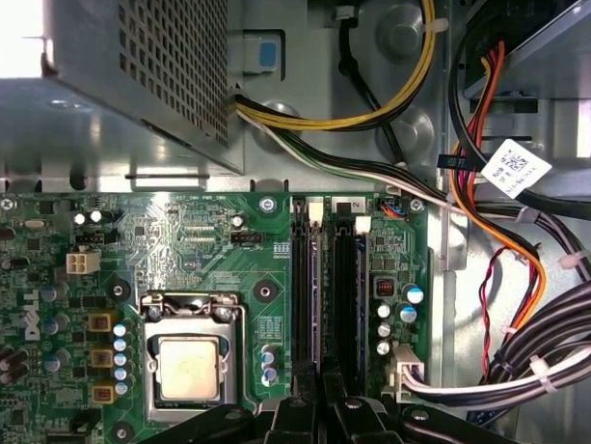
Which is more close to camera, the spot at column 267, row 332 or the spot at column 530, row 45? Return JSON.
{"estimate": "spot at column 530, row 45"}
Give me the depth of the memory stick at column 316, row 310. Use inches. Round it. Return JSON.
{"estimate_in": 7}
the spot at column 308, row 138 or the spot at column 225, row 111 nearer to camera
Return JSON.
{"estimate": "spot at column 225, row 111"}
